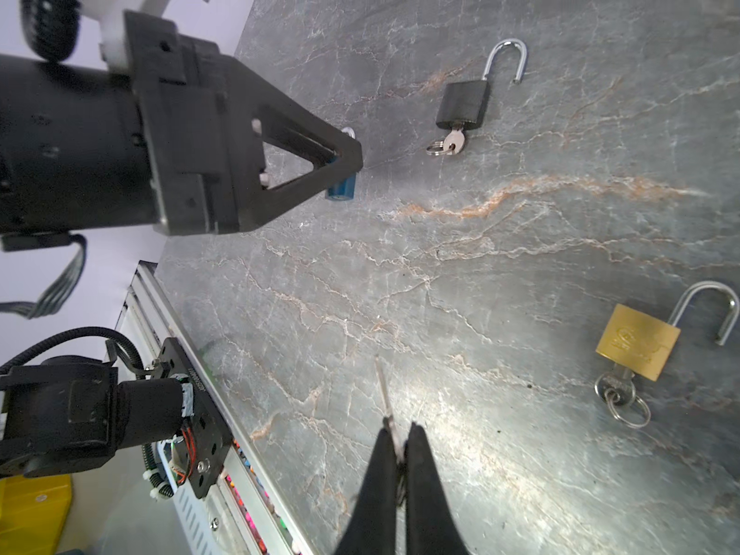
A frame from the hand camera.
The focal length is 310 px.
range to the thin silver key near [383, 384] (centimetres) = 23
depth of the grey stone table near [526, 241] (centimetres) = 18
the spot at pixel [480, 43] range from camera (centimetres) = 22
closer to viewer the spot at pixel [502, 389] vs the brass padlock near [637, 342] = brass padlock near [637, 342]
lens-to-spot at pixel [599, 179] distance (centimetres) = 16
the spot at pixel [613, 532] observed depth (centimetres) = 13
measured depth of the spot at pixel [690, 294] (centimetres) = 12
